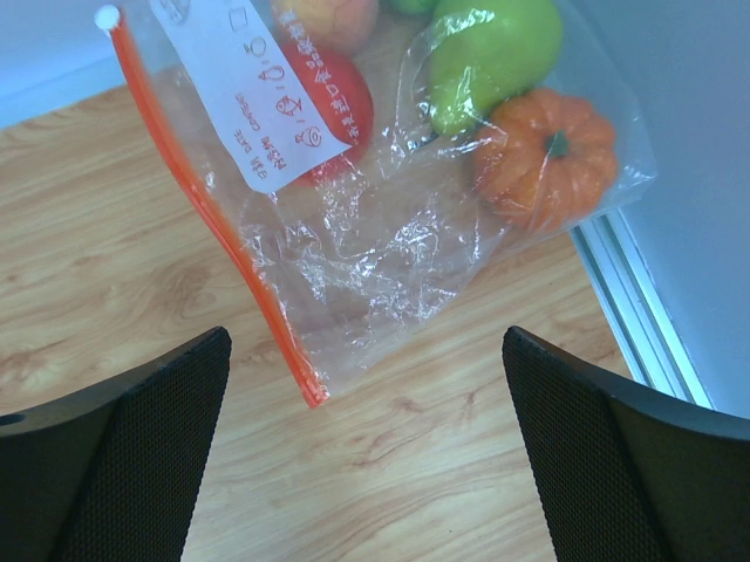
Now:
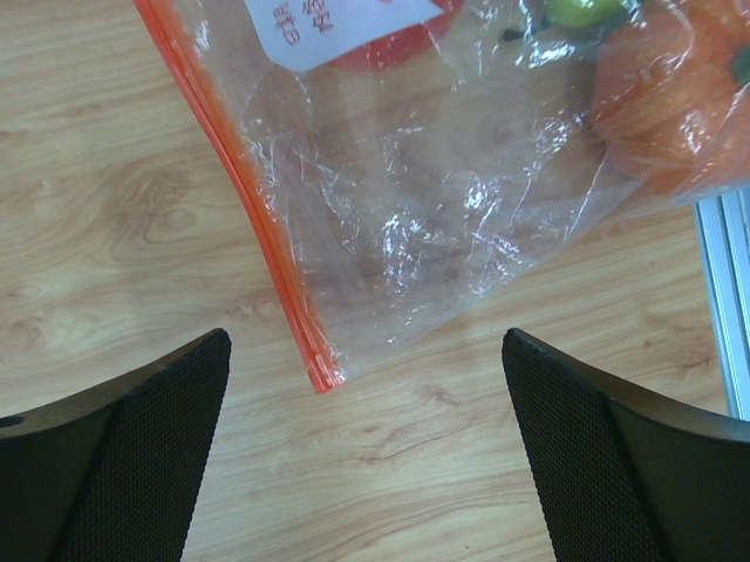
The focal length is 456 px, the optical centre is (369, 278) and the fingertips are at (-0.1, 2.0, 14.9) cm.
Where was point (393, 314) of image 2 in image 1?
[358, 343]
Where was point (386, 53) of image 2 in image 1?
[322, 175]
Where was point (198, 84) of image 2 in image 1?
[210, 209]
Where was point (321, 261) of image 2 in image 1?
[303, 313]
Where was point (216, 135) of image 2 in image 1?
[223, 238]
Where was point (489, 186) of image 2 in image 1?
[415, 246]
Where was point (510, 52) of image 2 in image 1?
[409, 159]
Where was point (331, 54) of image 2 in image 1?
[287, 180]
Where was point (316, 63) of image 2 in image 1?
[280, 187]
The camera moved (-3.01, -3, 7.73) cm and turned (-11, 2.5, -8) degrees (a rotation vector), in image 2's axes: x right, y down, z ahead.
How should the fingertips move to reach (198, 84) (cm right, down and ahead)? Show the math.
In image 1: (210, 209)
Lens distortion: small
Corrected for the turn = (210, 209) rotated by (11, -2.5, 8) degrees = (196, 89)
Disparity in y = 89 − 84 = 5 px, too small to triangulate
Depth ≈ 16.1 cm
Right of the camera = (x − centre x) × depth / focal length = (198 − 369) × 16.1 / 456 = -6.0 cm
Down from the camera = (y − centre y) × depth / focal length = (84 − 278) × 16.1 / 456 = -6.8 cm
From the fingertips = (right, down, depth) − fingertips = (-6.0, -6.8, 16.1) − (-0.1, 2.0, 14.9) = (-5.9, -8.8, 1.2) cm
Between the fingers? no
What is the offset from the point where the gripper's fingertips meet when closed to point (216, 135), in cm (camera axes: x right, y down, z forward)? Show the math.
In image 1: (223, 238)
Lens distortion: small, but the parallax is too slight for a reliable depth
Depth ≈ 16.7 cm
Right of the camera = (x − centre x) × depth / focal length = (216 − 369) × 16.7 / 456 = -5.6 cm
Down from the camera = (y − centre y) × depth / focal length = (135 − 278) × 16.7 / 456 = -5.2 cm
From the fingertips = (right, down, depth) − fingertips = (-5.6, -5.2, 16.7) − (-0.1, 2.0, 14.9) = (-5.5, -7.2, 1.8) cm
Between the fingers? no
